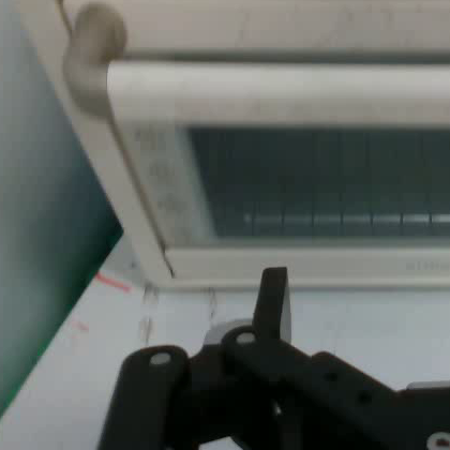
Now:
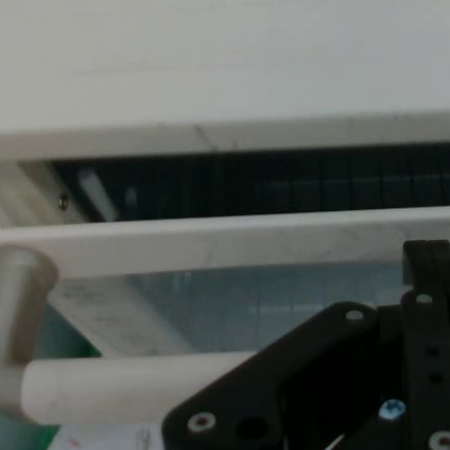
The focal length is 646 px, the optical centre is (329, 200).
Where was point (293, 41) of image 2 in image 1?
out of view
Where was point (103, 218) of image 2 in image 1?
hidden
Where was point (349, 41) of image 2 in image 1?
out of view
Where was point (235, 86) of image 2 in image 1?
out of view
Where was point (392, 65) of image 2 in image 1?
out of view
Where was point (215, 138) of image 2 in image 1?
out of view
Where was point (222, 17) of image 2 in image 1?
out of view
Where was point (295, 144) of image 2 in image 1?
out of view
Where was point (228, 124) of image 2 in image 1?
out of view
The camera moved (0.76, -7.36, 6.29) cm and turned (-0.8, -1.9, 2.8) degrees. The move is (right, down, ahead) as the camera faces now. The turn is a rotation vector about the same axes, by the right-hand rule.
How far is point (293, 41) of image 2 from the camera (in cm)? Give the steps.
Same point in image 1: out of view, so can't triangulate
Depth ≈ 21.1 cm
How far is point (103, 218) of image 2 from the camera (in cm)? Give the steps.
Same point in image 1: hidden, so can't triangulate
Depth ≈ 30.2 cm
